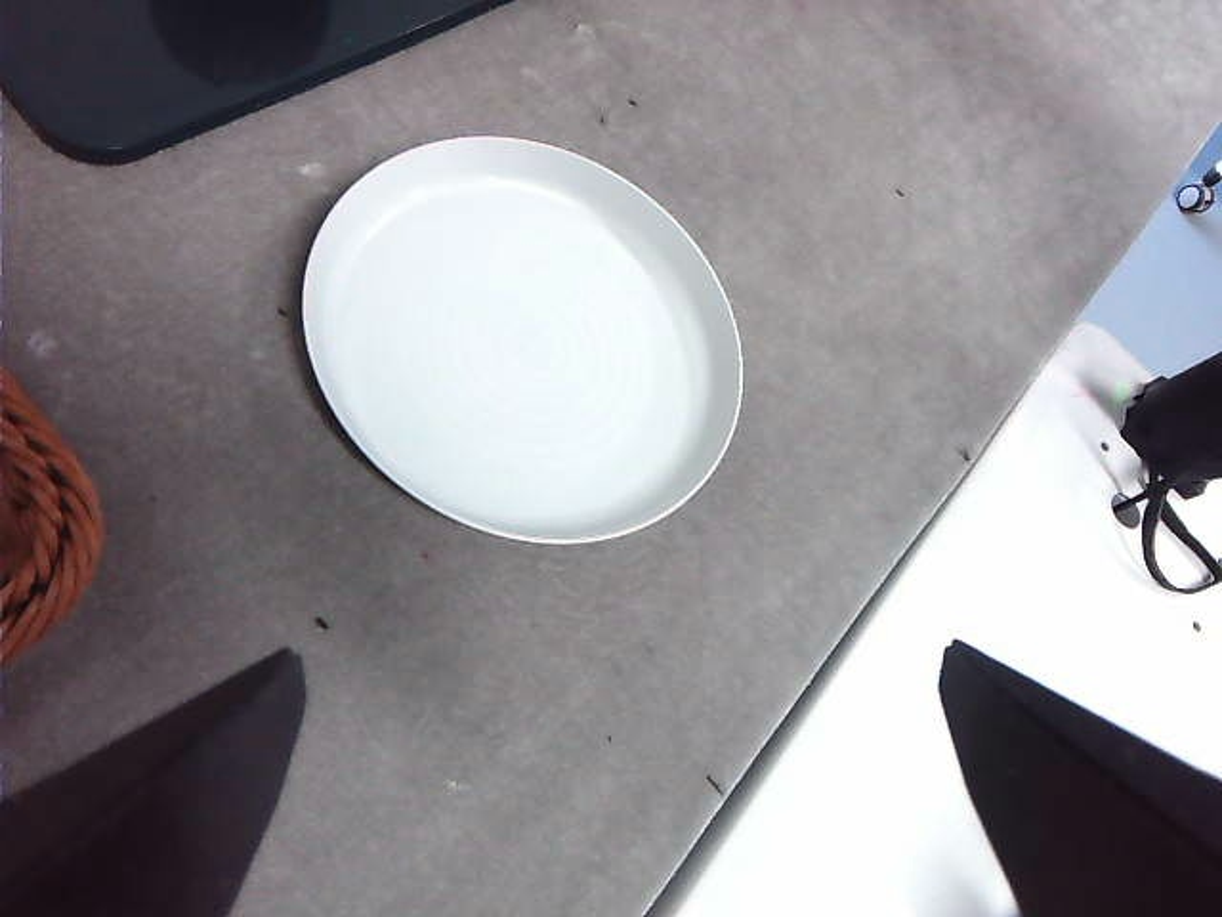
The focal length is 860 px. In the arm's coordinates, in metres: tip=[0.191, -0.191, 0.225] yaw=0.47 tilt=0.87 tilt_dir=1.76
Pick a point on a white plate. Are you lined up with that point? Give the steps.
White plate: at (520, 335)
Where the gripper would land, going straight down: (437, 806)
Gap right in the image ≈ 0.015 m
Gap up in the image ≈ 0.186 m
Image right, in the arm's axes = (cos(yaw), sin(yaw)) = (cos(0.47), sin(0.47)) = (0.892, 0.453)
Image up, in the arm's axes = (-sin(yaw), cos(yaw)) = (-0.453, 0.892)
Move = gap right * image right + gap up * image up = 0.015 * (0.892, 0.453) + 0.186 * (-0.453, 0.892) = (-0.071, 0.173) m
Goal = tip + move = (0.191, -0.191) + (-0.071, 0.173) = (0.120, -0.018) m
Distance to move = sqrt((-0.071)^2 + 0.173^2) = 0.187 m
Lined up (within 0.02 m)? 0.187 >= 0.02, so no
